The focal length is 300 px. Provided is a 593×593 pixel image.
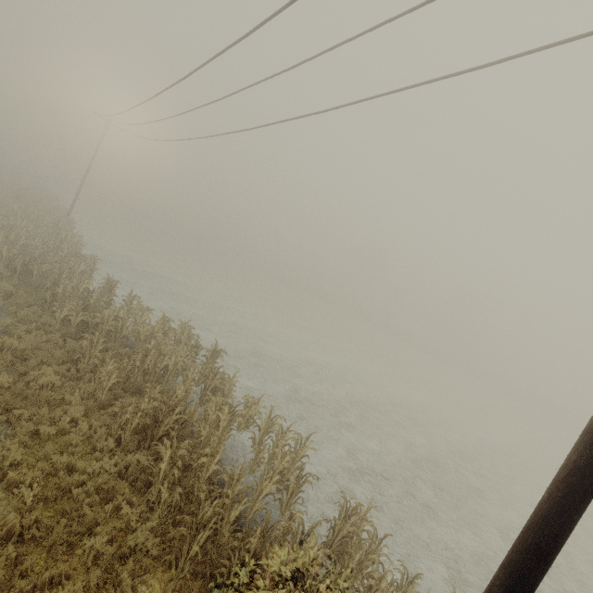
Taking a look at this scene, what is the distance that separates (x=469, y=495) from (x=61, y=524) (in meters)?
16.5

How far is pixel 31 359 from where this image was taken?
993 centimetres

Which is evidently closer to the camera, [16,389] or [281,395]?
[16,389]

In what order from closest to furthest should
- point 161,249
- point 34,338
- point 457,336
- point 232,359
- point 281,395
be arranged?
point 34,338, point 281,395, point 232,359, point 161,249, point 457,336

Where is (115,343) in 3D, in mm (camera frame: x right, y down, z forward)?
(-7789, 2012, 12750)

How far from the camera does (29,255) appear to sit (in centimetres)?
1811

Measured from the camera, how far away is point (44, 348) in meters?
11.1

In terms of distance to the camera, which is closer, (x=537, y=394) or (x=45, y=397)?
(x=45, y=397)

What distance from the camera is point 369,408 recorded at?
19781 millimetres

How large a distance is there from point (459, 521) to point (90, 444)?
14066 millimetres

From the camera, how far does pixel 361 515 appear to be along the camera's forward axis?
316 inches

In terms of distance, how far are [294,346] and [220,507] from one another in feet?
62.6

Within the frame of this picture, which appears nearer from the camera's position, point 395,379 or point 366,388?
point 366,388

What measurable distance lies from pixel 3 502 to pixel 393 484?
1279 centimetres

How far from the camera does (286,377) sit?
19.0 metres

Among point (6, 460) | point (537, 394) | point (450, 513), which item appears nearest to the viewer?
point (6, 460)

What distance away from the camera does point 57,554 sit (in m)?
5.58

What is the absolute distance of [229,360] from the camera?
17797mm

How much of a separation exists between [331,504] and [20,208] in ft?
106
